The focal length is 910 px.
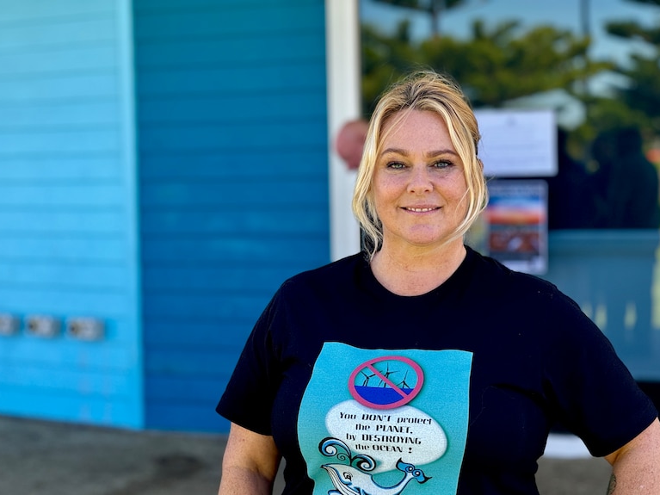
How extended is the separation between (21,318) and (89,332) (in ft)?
1.86

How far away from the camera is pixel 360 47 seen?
14.9 ft

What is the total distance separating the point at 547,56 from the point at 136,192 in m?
2.25

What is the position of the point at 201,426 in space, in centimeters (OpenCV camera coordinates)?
(-70, 97, 492)

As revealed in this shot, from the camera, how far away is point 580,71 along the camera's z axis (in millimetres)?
4205

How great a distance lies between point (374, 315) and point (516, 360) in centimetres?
29

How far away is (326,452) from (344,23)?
10.2 feet

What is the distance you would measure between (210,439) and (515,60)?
2.49m

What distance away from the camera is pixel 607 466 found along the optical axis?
420 centimetres

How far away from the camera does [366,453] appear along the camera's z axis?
1728 millimetres

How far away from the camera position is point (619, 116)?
13.7ft

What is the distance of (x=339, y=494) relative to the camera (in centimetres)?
178

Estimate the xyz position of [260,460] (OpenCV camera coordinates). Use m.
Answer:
(-0.15, 0.47, 2.00)

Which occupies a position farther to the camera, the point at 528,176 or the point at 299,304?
the point at 528,176

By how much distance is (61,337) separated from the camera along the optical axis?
5.20 meters

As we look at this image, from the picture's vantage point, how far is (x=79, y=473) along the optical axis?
437 centimetres

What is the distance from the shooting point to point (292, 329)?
1.89 m

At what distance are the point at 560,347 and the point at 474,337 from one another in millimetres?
165

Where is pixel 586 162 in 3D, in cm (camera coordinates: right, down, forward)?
(120, -40, 424)

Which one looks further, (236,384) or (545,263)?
(545,263)

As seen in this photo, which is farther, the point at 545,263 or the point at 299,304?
the point at 545,263
